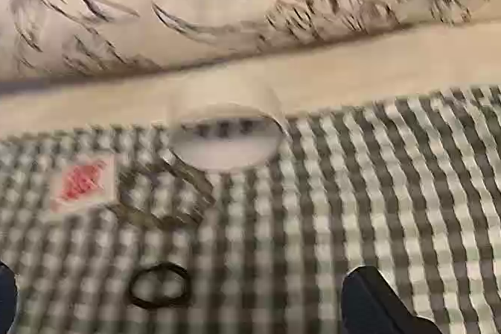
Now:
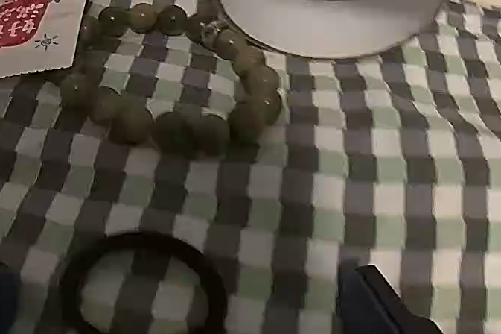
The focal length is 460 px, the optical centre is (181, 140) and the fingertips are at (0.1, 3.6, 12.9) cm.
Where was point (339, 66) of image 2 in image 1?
[245, 172]
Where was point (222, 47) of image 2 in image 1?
[186, 175]
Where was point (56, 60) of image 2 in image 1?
[108, 198]
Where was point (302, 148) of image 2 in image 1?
[223, 217]
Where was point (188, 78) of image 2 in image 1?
[171, 195]
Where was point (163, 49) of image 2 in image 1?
[157, 182]
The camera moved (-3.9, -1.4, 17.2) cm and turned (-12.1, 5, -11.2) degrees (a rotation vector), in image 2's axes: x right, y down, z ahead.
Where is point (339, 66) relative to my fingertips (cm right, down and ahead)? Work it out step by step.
Match in image 1: (245, 172)
Lens distortion: small
Without the rotation = (245, 172) rotated by (12.1, -5, 11.2) degrees = (207, 83)
Parallax in x = 207 - 339 = -132 px
Pixels from centre = 207 - 181 = 26 px
Depth = (focal length · move right - pixels from centre · move ahead) / parallax = (460 · (-3.9) - 26 · 17.2) / (-132) = (-1794 - 447.2) / (-132) = -2241.2 / (-132) = 17.0 cm
Right of the camera ≈ 6.1 cm
Down from the camera ≈ -2.9 cm
From the fingertips = (right, down, depth) - fingertips = (6.1, -2.9, 17.0) - (0.1, 3.6, 12.9) = (6.0, -6.5, 4.1) cm
Would the fingertips close on that exact spot? no
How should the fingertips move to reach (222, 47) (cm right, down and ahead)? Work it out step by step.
Match in image 1: (186, 175)
Lens distortion: small
Without the rotation = (186, 175) rotated by (12.1, -5, 11.2) degrees = (148, 74)
Parallax in x = 148 - 222 = -74 px
Pixels from centre = 148 - 181 = -33 px
Depth = (focal length · move right - pixels from centre · move ahead) / parallax = (460 · (-3.9) - (-33) · 17.2) / (-74) = (-1794 - (-567.6)) / (-74) = -1226.4 / (-74) = 16.6 cm
Right of the camera = (x - centre x) · depth / focal length = (222 - 181) · 16.6 / 460 = 1.5 cm
Down from the camera = (y - centre y) · depth / focal length = (47 - 140) · 16.6 / 460 = -3.4 cm
From the fingertips = (right, down, depth) - fingertips = (1.5, -3.4, 16.6) - (0.1, 3.6, 12.9) = (1.4, -7.0, 3.7) cm
Would the fingertips close on that exact spot? no
